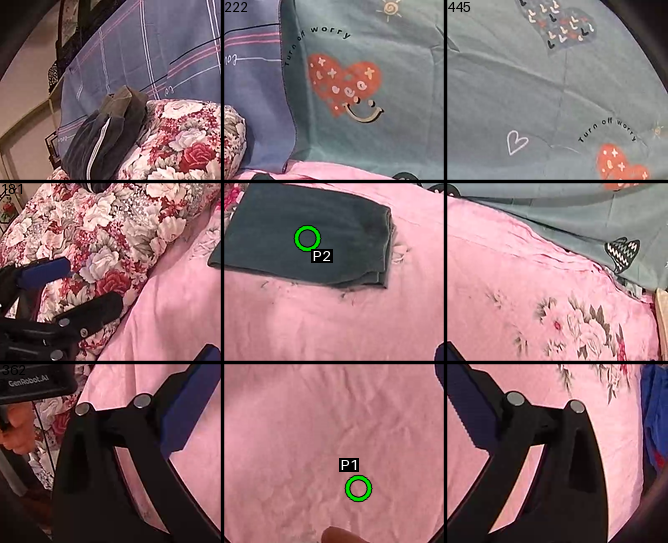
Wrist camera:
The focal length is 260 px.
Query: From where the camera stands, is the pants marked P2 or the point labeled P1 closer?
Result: the point labeled P1
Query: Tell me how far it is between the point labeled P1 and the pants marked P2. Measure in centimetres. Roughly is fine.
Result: 33 centimetres
